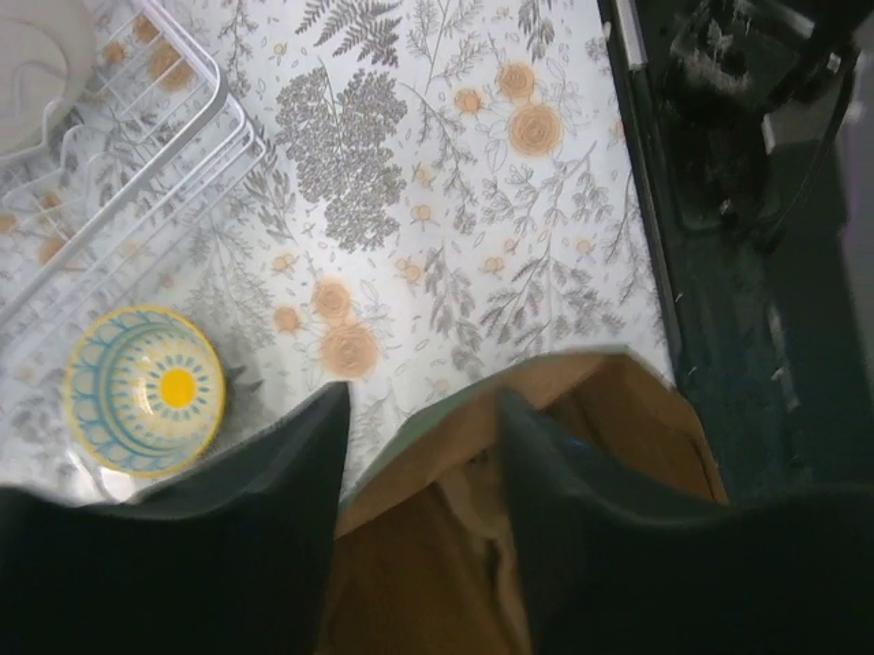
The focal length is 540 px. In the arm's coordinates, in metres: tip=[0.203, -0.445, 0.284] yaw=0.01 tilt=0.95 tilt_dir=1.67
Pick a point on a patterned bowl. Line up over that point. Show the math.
Patterned bowl: pixel (144, 385)
Spot straight below the gripper: (466, 378)
Error right in the picture ≈ -0.256 m
Error up in the picture ≈ -0.008 m
Picture right, in the arm's axes = (cos(yaw), sin(yaw)) = (cos(0.01), sin(0.01)) = (1.000, 0.010)
Picture up, in the arm's axes = (-sin(yaw), cos(yaw)) = (-0.010, 1.000)
Move = error right × picture right + error up × picture up = -0.256 × (1.000, 0.010) + (-0.008) × (-0.010, 1.000) = (-0.256, -0.011) m
Goal = tip + move = (0.203, -0.445) + (-0.256, -0.011) = (-0.053, -0.456) m
Distance to move = √((-0.256)² + (-0.011)²) = 0.256 m
Lined up before moving (within 0.02 m)? 0.256 ≥ 0.02, so no
